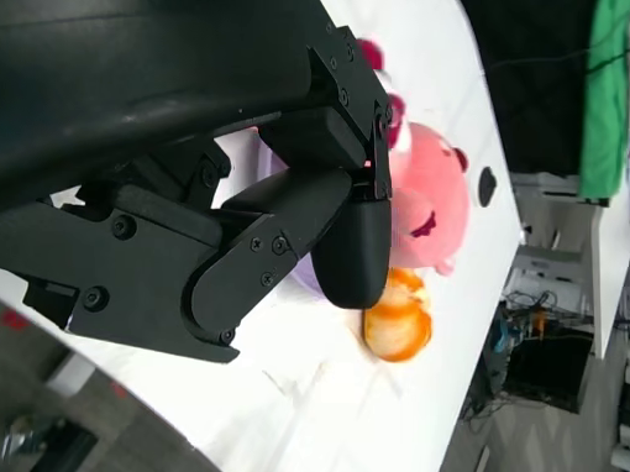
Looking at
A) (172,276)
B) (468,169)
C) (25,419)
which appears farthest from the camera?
(25,419)

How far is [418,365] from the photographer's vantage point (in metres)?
0.608

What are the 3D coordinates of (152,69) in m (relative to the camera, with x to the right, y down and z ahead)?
(-0.023, -0.023, 0.067)

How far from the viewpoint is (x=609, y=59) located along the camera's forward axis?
0.835m

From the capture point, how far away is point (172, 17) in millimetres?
69

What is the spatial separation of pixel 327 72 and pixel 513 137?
1.029 metres

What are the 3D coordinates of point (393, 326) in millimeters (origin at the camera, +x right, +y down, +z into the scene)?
(76, 88, 473)

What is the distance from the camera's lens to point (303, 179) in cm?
13.4

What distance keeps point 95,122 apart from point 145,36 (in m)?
0.014

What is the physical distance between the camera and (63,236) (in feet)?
0.253

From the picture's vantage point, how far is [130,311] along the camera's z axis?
0.089m

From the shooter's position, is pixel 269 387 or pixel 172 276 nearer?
pixel 172 276

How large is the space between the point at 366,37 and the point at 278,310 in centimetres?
26.0

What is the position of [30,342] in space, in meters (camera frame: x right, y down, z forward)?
(-0.559, 0.210, 0.962)

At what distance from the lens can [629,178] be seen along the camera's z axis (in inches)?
52.08

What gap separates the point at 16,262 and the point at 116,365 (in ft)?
0.771

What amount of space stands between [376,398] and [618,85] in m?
0.744

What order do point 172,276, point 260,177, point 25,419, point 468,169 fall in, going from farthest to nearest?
point 25,419, point 468,169, point 260,177, point 172,276

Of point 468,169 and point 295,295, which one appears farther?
point 468,169

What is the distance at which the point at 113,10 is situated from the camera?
0.063 m

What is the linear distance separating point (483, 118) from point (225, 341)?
2.164ft

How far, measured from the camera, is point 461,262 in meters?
0.682

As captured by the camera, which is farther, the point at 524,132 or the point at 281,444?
the point at 524,132
